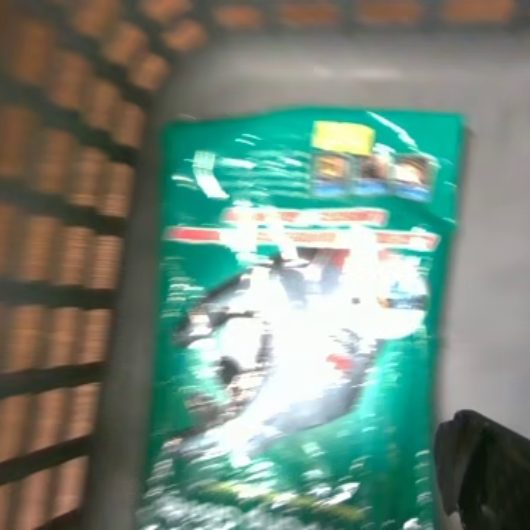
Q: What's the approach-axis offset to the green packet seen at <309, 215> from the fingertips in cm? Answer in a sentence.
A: Depth-wise, along the approach, the green packet seen at <309, 215> lies in front of the fingers by 14.4 cm.
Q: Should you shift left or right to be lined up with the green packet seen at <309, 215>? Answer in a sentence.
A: In this image, the green packet seen at <309, 215> sits on the gripper's right.
